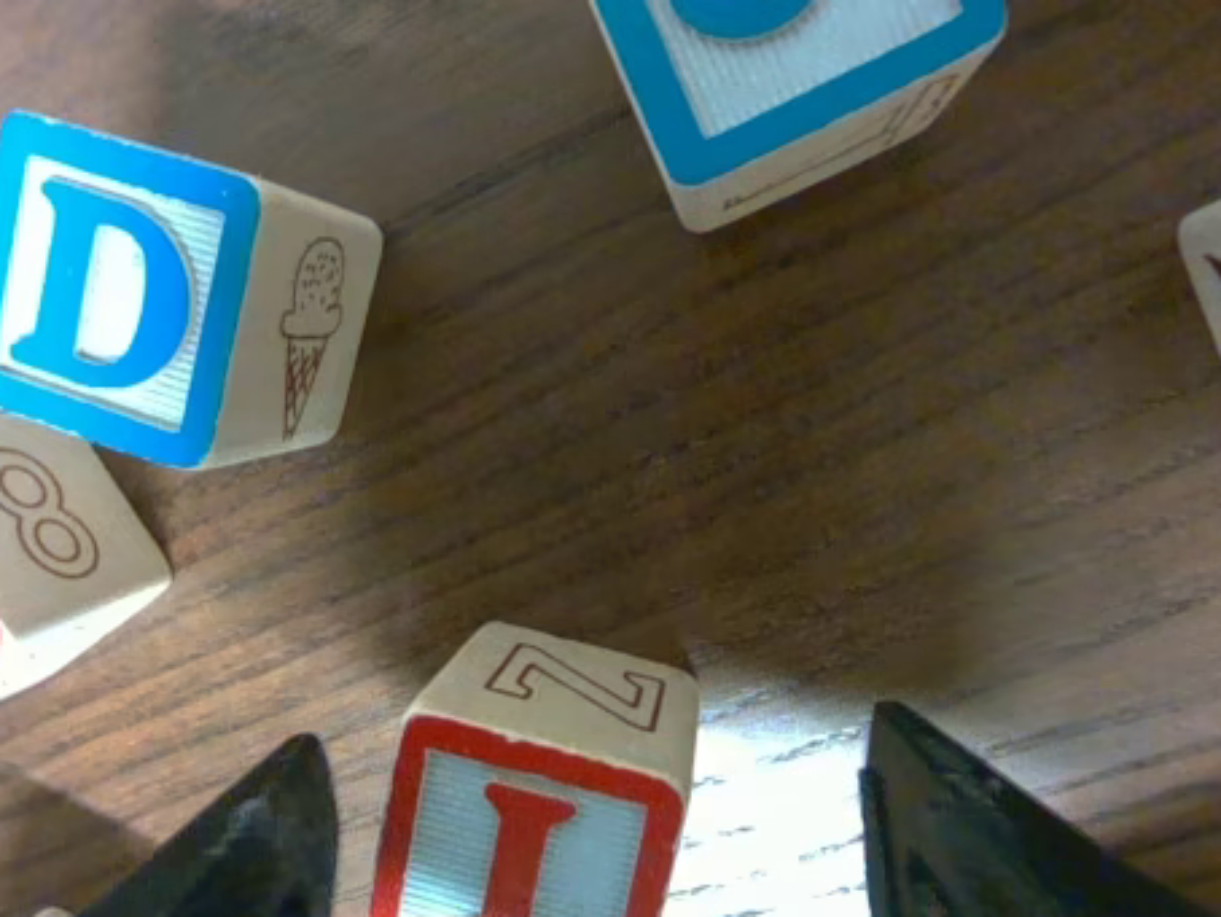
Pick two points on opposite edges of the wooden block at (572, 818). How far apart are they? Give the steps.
True size ≈ 2.9 cm
Edge pixels: (395, 784), (680, 839)
Apparent size = sqrt((680 - 395)^2 + (839 - 784)^2) = 290 px
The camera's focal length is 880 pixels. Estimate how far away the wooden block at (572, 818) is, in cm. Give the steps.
Depth = focal length * true size / apparent size = 880 * 2.9 / 290 = 8.8 cm
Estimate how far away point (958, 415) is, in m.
0.103
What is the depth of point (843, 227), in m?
0.103
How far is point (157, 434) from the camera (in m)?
0.088
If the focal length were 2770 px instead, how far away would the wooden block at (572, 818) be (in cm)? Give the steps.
Depth = focal length * true size / apparent size = 2770 * 2.9 / 290 = 27.7 cm
